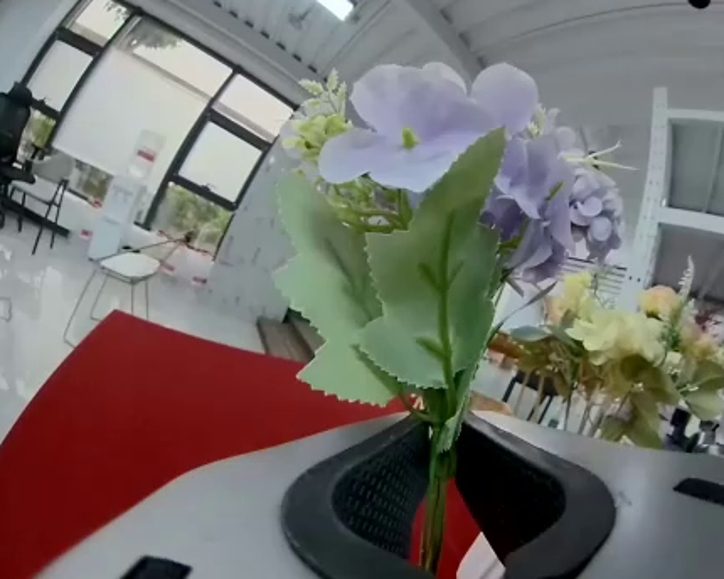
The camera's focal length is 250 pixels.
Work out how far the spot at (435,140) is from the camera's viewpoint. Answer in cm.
Approx. 8.6 cm
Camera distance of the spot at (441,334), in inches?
Approx. 3.3 in
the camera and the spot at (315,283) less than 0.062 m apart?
No
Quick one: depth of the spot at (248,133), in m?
Approx. 2.755 m
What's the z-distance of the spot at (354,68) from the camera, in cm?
Approx. 229.2 cm
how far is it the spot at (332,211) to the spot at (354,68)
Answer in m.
Approx. 3.210 m
